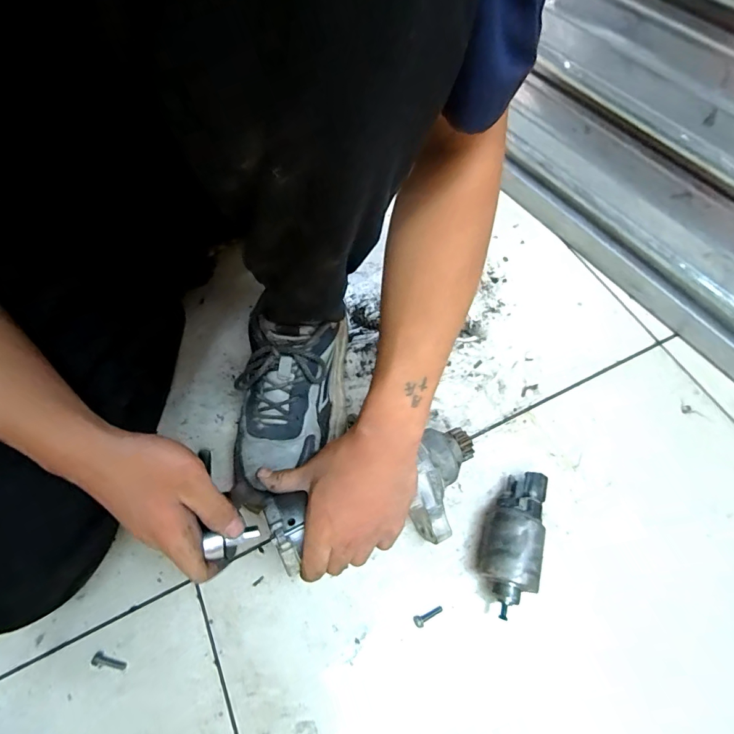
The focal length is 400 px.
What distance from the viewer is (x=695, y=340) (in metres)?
0.52

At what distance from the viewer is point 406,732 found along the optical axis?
13.35 inches

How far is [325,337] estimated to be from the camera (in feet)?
1.33

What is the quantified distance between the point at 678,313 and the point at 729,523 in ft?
0.83

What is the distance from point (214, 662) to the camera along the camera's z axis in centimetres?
35.5

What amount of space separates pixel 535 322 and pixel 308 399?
32.4 cm

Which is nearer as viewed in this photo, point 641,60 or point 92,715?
point 92,715

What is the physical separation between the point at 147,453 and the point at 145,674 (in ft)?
0.74

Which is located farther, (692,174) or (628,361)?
(628,361)

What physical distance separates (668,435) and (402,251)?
39.6 cm

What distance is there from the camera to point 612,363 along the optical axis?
0.51m

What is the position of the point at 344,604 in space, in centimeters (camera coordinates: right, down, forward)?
(-2.1, 22.3, 37.9)

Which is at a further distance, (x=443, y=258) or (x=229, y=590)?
(x=229, y=590)

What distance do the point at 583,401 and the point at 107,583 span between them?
0.54 metres

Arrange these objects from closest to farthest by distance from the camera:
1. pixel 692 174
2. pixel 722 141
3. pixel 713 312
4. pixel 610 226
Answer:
pixel 722 141 < pixel 692 174 < pixel 713 312 < pixel 610 226

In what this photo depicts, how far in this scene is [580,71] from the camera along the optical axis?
0.47 m

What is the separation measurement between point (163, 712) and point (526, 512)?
1.165 feet

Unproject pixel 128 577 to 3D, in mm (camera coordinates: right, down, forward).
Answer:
(-229, 202, 386)

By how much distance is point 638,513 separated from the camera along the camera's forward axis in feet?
1.38

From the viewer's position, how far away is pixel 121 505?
0.27 metres

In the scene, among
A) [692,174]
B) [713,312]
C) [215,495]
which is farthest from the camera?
[713,312]

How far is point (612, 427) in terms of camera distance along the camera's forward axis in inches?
18.39

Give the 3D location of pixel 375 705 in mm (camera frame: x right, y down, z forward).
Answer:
(7, 289, 344)
